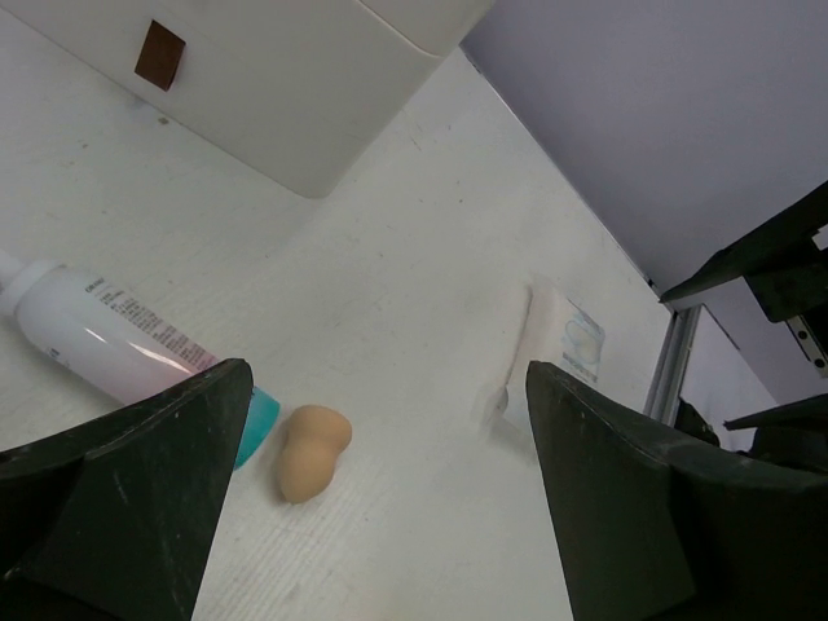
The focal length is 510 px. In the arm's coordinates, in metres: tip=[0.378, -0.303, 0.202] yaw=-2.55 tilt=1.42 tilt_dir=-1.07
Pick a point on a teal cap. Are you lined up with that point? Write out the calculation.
Teal cap: at (259, 424)
Spot straight below the gripper: (215, 476)
Error right in the image ≈ 0.008 m
Error up in the image ≈ 0.020 m
Image right, in the arm's axes = (cos(yaw), sin(yaw)) = (cos(-2.55), sin(-2.55)) = (-0.830, -0.558)
Image up, in the arm's axes = (-sin(yaw), cos(yaw)) = (0.558, -0.830)
Move = error right × image right + error up × image up = 0.008 × (-0.830, -0.558) + 0.020 × (0.558, -0.830) = (0.005, -0.021) m
New position = tip + move = (0.378, -0.303) + (0.005, -0.021) = (0.383, -0.324) m
Length of the move = √(0.005² + (-0.021)²) = 0.022 m
Lined up (within 0.02 m)? 0.022 ≥ 0.02, so no
